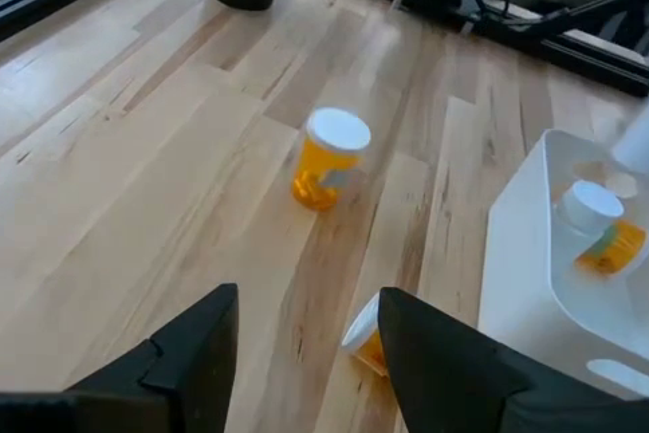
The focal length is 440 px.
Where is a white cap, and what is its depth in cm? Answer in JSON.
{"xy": [339, 132], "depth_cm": 30.4}
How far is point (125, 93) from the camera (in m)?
0.378
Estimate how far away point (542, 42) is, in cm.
62.0
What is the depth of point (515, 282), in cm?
28.0
